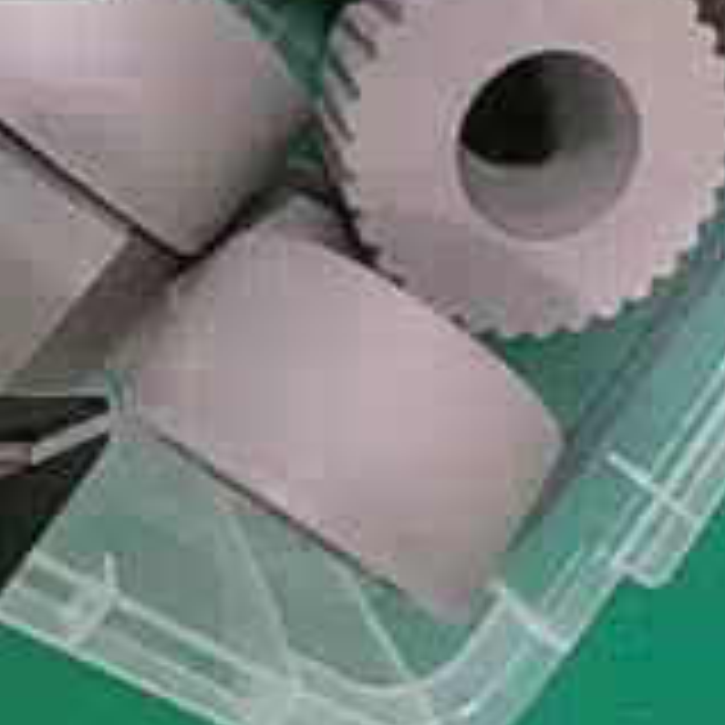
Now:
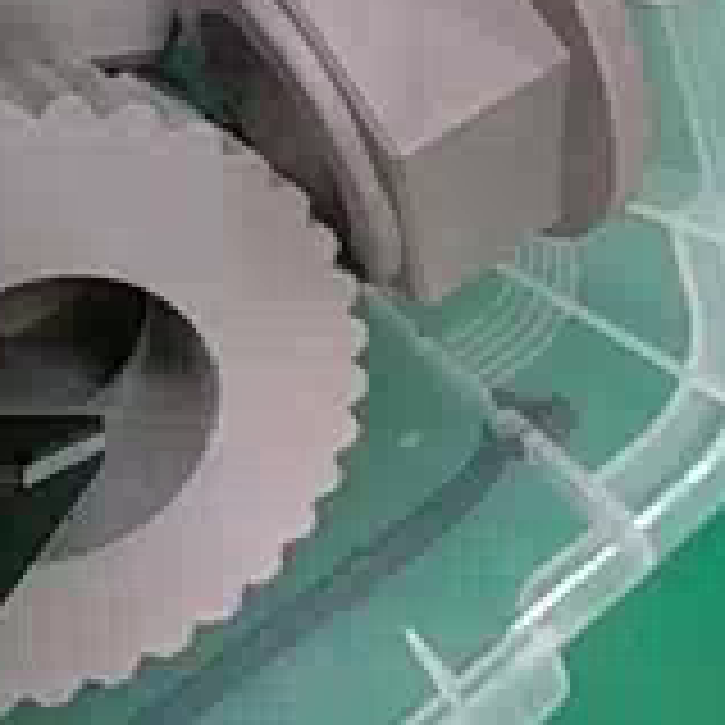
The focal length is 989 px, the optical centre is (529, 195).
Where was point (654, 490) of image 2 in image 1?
out of view
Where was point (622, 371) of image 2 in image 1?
out of view
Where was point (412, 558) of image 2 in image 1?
out of view
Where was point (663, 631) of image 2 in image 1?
out of view
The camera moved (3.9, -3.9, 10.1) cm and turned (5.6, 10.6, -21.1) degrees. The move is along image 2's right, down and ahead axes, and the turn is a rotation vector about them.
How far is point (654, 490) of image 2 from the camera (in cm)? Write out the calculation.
In image 1: out of view, so can't triangulate
Depth by eye ~ 19.1 cm
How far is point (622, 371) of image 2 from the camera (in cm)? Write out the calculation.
In image 1: out of view, so can't triangulate
Depth by eye ~ 21.6 cm
